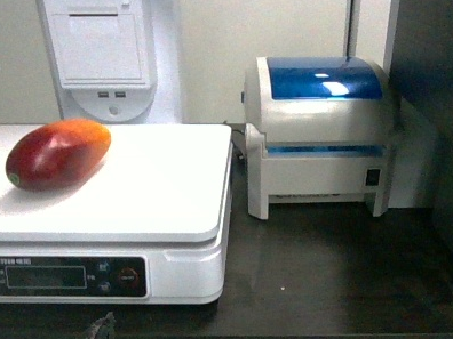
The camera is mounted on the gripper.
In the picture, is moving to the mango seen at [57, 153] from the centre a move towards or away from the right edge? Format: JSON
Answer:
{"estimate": "away from"}
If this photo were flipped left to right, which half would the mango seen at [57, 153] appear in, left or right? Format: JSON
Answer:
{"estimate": "right"}
